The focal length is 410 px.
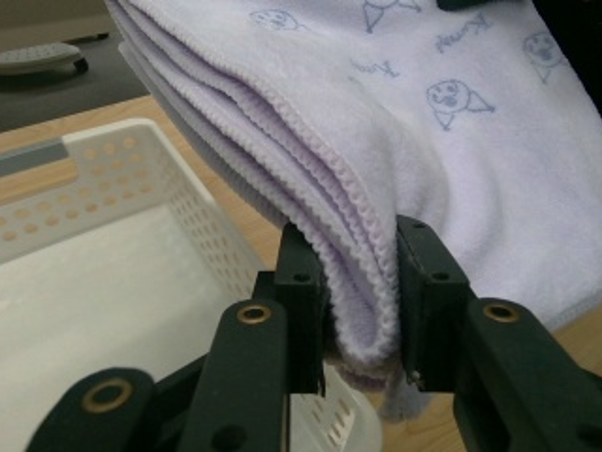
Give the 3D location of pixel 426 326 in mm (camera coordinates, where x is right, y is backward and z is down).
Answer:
(24, -77, 19)

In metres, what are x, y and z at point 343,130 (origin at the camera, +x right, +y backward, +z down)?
(0.010, -0.097, -0.023)

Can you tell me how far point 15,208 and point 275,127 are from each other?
294 millimetres

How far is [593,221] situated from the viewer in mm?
156

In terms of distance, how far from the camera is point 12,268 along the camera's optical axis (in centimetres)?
32.1

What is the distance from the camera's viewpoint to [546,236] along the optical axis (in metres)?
0.144

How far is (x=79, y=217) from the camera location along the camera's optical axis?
0.338m

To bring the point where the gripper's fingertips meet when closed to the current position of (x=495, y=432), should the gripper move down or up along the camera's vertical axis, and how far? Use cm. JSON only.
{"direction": "down", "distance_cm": 2.6}

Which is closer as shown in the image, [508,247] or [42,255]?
[508,247]

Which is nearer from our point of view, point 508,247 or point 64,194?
point 508,247

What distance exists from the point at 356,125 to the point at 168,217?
0.957ft

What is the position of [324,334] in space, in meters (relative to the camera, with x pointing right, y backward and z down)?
(0.005, -0.088, 0.023)

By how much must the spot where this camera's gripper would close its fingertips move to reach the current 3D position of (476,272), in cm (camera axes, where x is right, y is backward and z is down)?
(4.3, -1.4, 0.7)

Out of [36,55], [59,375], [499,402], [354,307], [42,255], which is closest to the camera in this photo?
[499,402]

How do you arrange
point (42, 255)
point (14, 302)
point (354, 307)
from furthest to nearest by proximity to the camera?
point (42, 255) → point (14, 302) → point (354, 307)

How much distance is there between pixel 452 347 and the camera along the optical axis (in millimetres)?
77

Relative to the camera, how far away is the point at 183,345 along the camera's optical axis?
279 mm

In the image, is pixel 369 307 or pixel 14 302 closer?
pixel 369 307

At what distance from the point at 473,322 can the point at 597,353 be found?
0.290 meters

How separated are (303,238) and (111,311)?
9.84 inches

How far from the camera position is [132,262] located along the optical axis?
327 millimetres

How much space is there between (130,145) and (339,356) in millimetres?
293

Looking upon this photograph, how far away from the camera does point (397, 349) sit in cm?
8.8

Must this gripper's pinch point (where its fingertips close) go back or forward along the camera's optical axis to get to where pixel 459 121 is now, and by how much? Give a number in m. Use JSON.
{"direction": "forward", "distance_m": 0.051}

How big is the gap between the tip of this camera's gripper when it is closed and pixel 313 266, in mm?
31

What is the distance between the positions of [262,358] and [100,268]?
302 mm

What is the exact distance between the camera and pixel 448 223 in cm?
12.9
